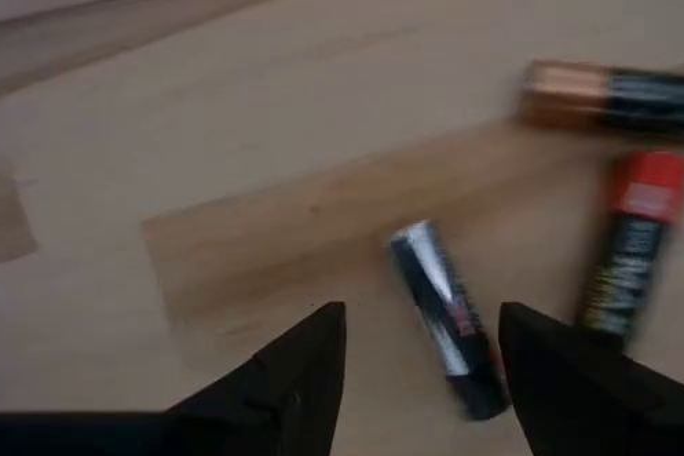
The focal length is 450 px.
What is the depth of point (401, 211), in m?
0.12
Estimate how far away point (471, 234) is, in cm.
11.6
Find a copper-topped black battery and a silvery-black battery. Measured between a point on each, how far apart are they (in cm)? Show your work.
Copper-topped black battery: pixel (635, 99), depth ~ 9.9 cm
Silvery-black battery: pixel (447, 317), depth ~ 11.1 cm
Difference across the image ~ 6.5 cm
Depth difference = 11.1 - 9.9 = 1.2 cm
Total distance = sqrt(difference across the image**2 + depth difference**2) = sqrt(6.5**2 + 1.2**2) = 6.6 cm
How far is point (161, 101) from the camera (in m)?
0.12
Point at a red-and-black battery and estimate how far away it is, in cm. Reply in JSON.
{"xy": [635, 243], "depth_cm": 10.4}
